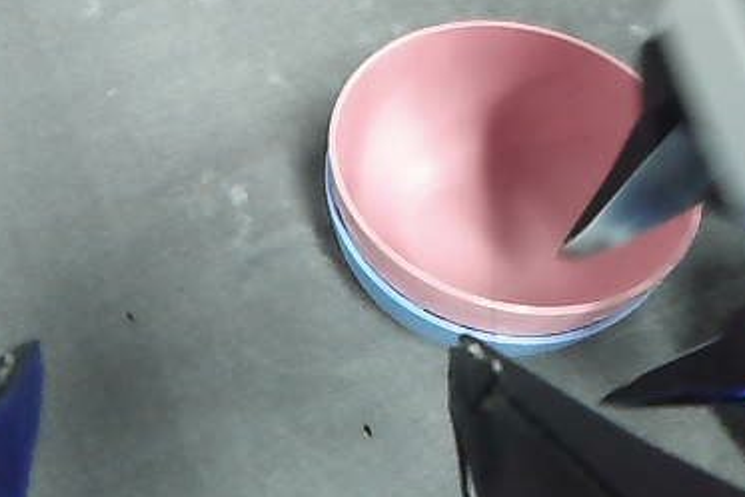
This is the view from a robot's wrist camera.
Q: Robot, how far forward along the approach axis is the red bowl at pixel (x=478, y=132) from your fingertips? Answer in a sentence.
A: The red bowl at pixel (x=478, y=132) lies ahead of the gripper tips, along the gripper axis, by 32.1 centimetres.
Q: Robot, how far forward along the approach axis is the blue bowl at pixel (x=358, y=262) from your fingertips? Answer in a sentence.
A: The blue bowl at pixel (x=358, y=262) lies ahead of the gripper tips, along the gripper axis, by 24.5 centimetres.
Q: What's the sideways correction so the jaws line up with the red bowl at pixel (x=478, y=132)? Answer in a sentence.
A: Compared with the fingertips, the red bowl at pixel (x=478, y=132) sits off to the side by 11.6 centimetres right.
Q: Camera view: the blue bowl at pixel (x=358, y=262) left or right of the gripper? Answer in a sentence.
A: In the photo, the blue bowl at pixel (x=358, y=262) is found to the right of the gripper.
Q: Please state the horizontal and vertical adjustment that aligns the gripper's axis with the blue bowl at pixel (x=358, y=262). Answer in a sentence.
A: The alignment correction needed for the blue bowl at pixel (x=358, y=262) in gripper coordinates is 4.9 centimetres right and 9.9 centimetres down.
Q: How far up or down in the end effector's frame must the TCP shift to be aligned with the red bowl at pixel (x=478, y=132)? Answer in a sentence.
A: For the arm to point straight at the red bowl at pixel (x=478, y=132), its up/down shift in the tool frame is 6.3 centimetres down.
